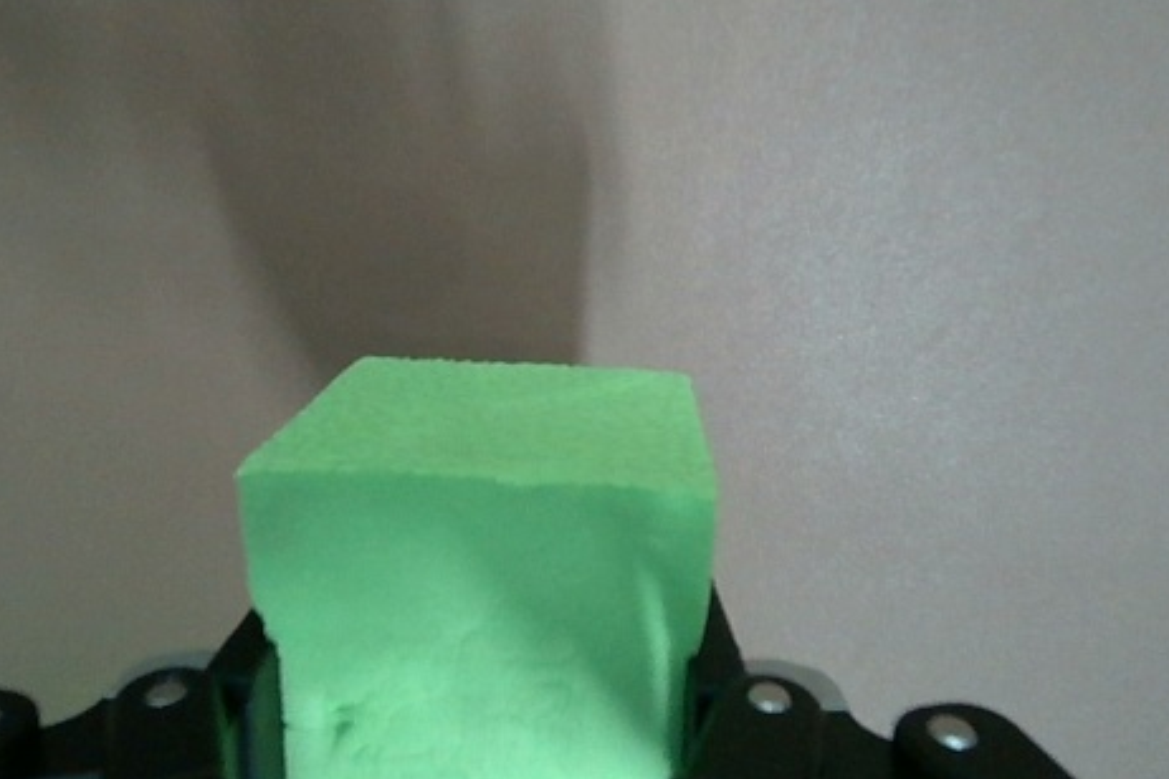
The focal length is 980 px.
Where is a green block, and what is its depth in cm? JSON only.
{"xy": [482, 539], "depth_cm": 12.0}
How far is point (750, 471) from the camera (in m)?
0.239
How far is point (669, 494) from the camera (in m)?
0.119
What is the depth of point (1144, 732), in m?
0.257
